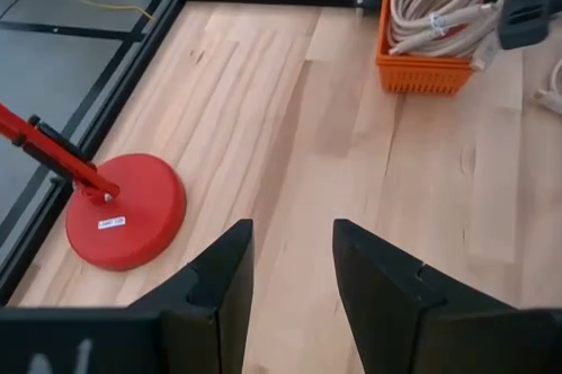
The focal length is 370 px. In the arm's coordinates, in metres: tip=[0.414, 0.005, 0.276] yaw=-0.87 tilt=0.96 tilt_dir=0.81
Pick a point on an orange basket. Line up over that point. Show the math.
Orange basket: pixel (411, 73)
Where the gripper would land: (323, 364)
Error right in the image ≈ 0.133 m
Error up in the image ≈ 0.295 m
Image right, in the arm's axes = (cos(yaw), sin(yaw)) = (cos(-0.87), sin(-0.87)) = (0.645, -0.764)
Image up, in the arm's axes = (-sin(yaw), cos(yaw)) = (0.764, 0.645)
Move = error right × image right + error up × image up = 0.133 × (0.645, -0.764) + 0.295 × (0.764, 0.645) = (0.311, 0.089) m
Target = tip + move = (0.414, 0.005) + (0.311, 0.089) = (0.725, 0.094) m
Length of the move = √(0.311² + 0.089²) = 0.323 m
Lined up to begin with (within 0.02 m)? 0.323 ≥ 0.02, so no
